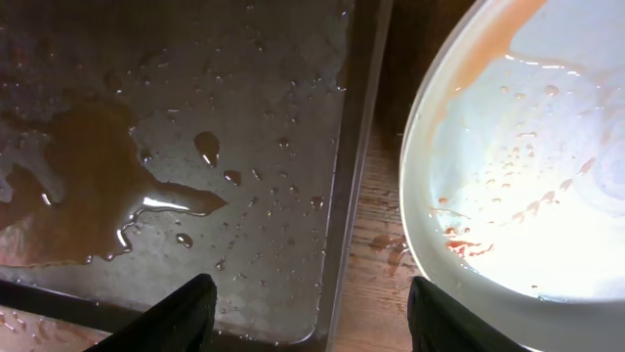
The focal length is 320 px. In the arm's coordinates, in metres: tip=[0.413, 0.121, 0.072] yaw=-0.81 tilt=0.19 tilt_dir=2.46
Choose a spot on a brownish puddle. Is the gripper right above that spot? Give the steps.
Brownish puddle: at (88, 186)
Where the gripper would land: (338, 177)
Gap right in the picture ≈ -0.161 m
Gap up in the picture ≈ -0.022 m
Picture right, in the arm's axes = (cos(yaw), sin(yaw)) = (cos(-0.81), sin(-0.81)) = (0.689, -0.724)
Picture up, in the arm's axes = (-sin(yaw), cos(yaw)) = (0.724, 0.689)
Move = gap right × picture right + gap up × picture up = -0.161 × (0.689, -0.724) + (-0.022) × (0.724, 0.689) = (-0.127, 0.101) m
Target = tip + move = (0.413, 0.121) + (-0.127, 0.101) = (0.286, 0.222) m
Length of the move = √((-0.127)² + 0.101²) = 0.162 m
Lined up (within 0.02 m)? 0.162 ≥ 0.02, so no
